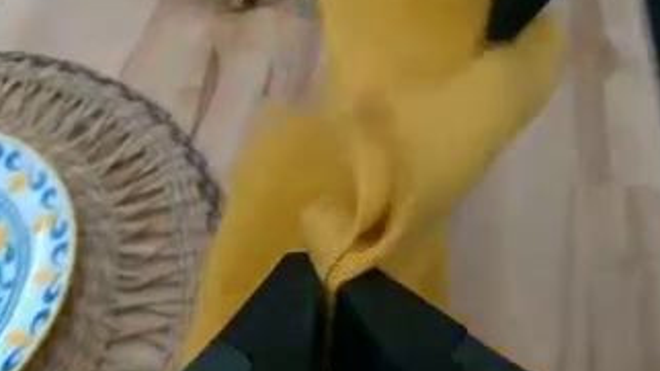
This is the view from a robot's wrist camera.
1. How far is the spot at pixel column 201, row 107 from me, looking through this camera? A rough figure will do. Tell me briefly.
Estimated at 44 cm.
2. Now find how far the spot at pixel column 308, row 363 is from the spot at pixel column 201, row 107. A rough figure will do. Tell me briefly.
39 cm or so.
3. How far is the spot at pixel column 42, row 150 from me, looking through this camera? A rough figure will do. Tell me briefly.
Roughly 41 cm.
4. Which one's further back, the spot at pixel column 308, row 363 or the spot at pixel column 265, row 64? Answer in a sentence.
The spot at pixel column 265, row 64 is deeper.
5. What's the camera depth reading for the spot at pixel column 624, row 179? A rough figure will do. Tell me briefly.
Roughly 42 cm.
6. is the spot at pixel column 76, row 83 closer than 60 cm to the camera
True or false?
true
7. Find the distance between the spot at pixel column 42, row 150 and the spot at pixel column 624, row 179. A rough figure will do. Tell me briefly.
approx 36 cm
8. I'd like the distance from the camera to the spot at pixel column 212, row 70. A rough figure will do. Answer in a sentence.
The spot at pixel column 212, row 70 sits about 47 cm away.
